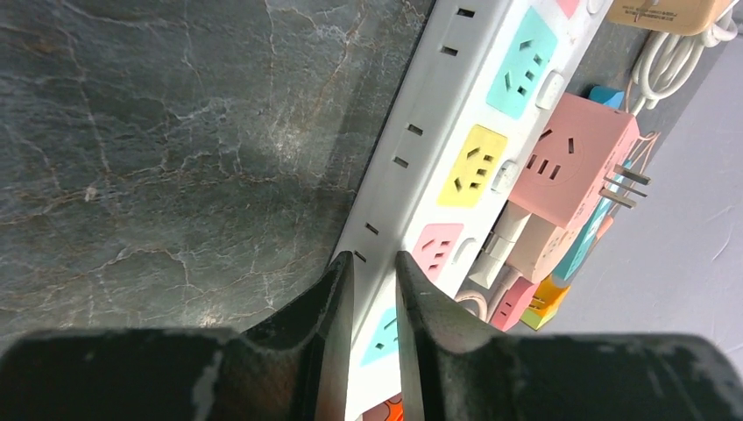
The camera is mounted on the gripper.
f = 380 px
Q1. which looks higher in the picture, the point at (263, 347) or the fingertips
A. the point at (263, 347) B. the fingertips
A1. B.

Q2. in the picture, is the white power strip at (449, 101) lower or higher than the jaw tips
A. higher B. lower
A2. A.

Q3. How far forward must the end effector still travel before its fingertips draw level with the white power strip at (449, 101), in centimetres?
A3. 3.1 centimeters.

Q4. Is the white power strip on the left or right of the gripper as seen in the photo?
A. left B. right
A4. B.

